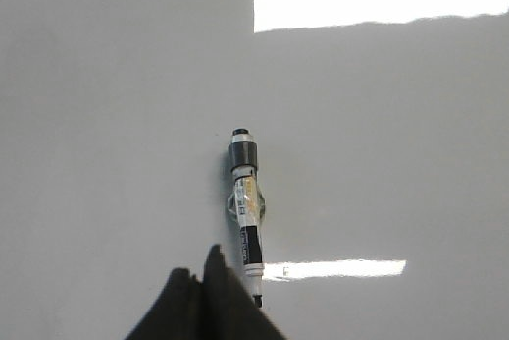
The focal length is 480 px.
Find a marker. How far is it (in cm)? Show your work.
Location: (246, 203)
Endpoints: (246, 129), (246, 278)
Apparent span = 278 - 129 = 149 px
Real span ≈ 11.7 cm
Depth = focal length × real span / apparent span = 480 × 11.7 / 149 = 37.7 cm
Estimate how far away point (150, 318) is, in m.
0.095
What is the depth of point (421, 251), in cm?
37.7
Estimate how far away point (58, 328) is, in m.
0.366
